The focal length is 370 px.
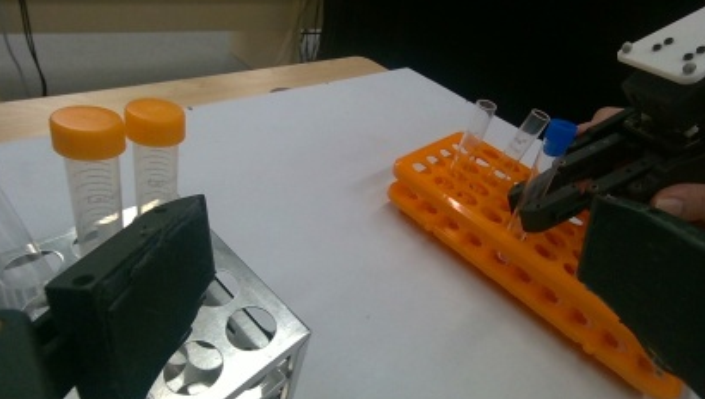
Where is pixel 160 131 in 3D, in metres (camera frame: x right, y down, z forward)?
(-0.071, -0.025, 0.139)

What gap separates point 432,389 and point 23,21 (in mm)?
1563

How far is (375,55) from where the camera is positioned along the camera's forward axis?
1.488 m

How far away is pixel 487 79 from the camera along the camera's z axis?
46.59 inches

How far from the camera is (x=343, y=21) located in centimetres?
141.3

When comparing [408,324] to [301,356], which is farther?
[408,324]

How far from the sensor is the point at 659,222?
0.070 m

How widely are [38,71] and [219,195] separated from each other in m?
1.373

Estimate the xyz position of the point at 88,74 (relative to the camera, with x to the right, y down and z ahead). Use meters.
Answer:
(-1.206, -0.570, 1.704)

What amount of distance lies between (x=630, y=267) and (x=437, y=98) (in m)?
0.525

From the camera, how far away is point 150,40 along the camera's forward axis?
2147 mm

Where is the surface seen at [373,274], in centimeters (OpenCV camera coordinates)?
(1.6, 5.5, 27.5)

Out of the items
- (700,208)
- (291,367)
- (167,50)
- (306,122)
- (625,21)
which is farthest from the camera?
(167,50)

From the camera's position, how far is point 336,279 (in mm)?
264

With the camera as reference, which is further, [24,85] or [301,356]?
[24,85]

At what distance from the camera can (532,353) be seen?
0.252 m

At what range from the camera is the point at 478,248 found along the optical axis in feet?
0.953

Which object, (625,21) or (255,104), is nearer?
(255,104)

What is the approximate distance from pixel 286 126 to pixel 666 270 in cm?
37.4

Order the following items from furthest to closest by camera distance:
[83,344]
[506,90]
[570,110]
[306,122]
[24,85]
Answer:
[24,85], [506,90], [570,110], [306,122], [83,344]

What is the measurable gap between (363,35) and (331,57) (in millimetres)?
154

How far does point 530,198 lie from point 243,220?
0.207m

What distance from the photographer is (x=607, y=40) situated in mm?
926
